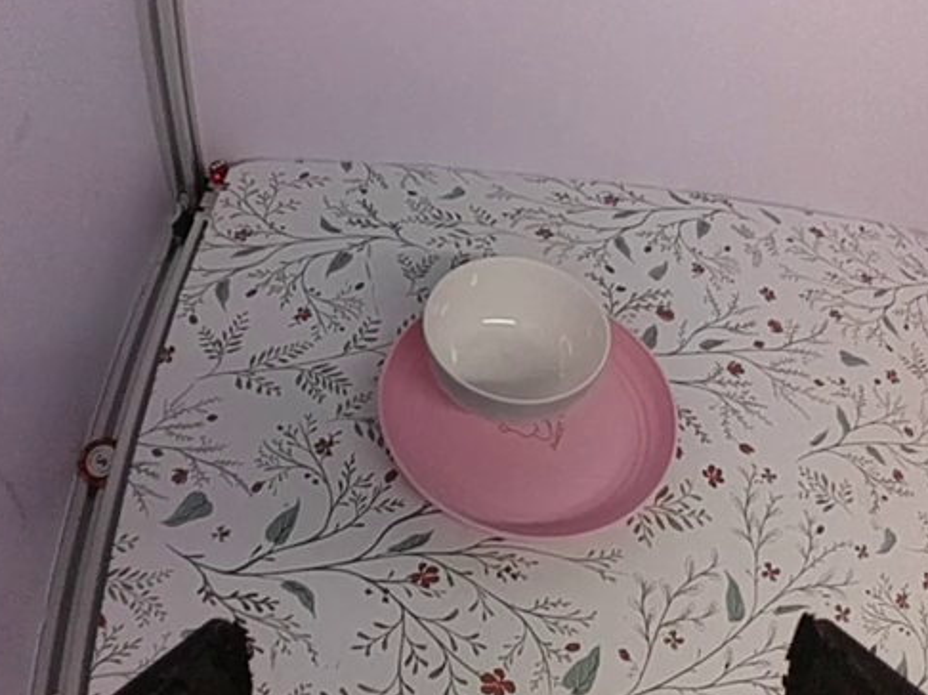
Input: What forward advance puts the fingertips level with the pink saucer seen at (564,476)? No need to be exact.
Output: 27 centimetres.
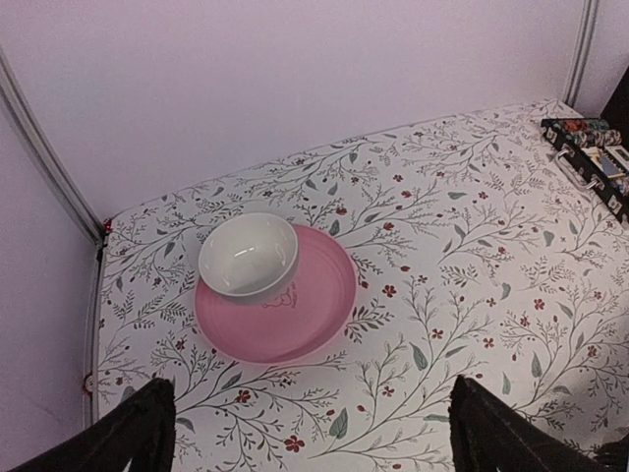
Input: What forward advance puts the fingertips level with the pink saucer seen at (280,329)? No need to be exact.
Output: 22 centimetres.
